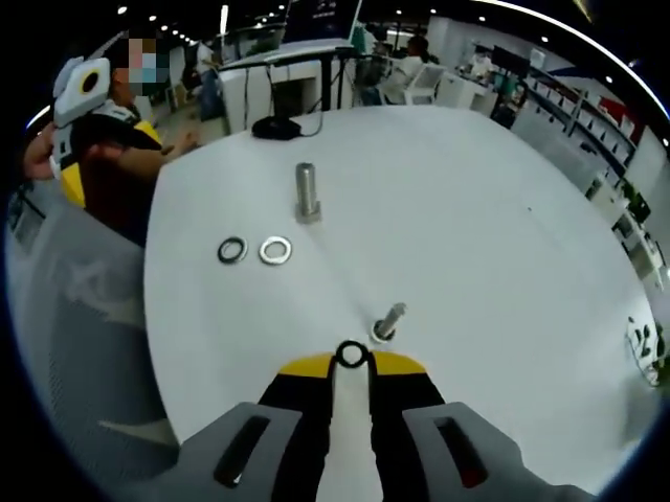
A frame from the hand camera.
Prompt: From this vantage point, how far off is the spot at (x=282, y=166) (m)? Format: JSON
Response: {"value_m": 0.318}

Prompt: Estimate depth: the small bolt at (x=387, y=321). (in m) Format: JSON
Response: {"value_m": 0.145}

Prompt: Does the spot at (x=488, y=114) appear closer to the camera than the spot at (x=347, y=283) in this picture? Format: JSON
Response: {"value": false}

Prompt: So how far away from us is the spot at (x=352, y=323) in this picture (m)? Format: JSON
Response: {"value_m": 0.184}

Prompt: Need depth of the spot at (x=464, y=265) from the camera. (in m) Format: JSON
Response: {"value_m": 0.224}

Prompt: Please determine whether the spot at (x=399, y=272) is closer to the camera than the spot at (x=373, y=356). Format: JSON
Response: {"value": false}

